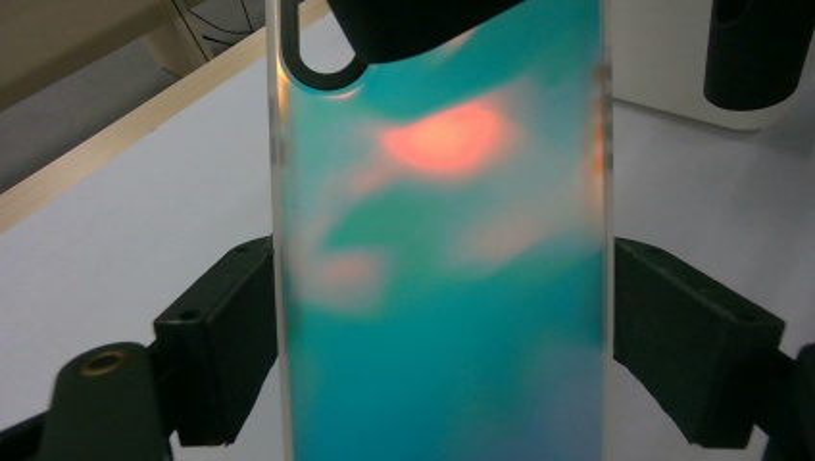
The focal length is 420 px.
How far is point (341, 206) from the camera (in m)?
0.075
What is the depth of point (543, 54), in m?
0.074
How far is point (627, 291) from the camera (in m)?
0.080
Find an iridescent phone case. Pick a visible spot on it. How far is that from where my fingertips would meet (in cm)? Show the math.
Where the fingertips would meet: pixel (443, 258), depth ≈ 11.4 cm
Iridescent phone case: pixel (439, 169), depth ≈ 7.4 cm
Ahead = object depth - fingertip depth = 7.4 - 11.4 = -4.0 cm
Right of the fingertips ≈ -0.4 cm
Down from the fingertips ≈ -1.8 cm
Total distance = sqrt(ahead^2 + right^2 + down^2) = sqrt((-4.0)^2 + (-0.4)^2 + (-1.8)^2) = 4.4 cm
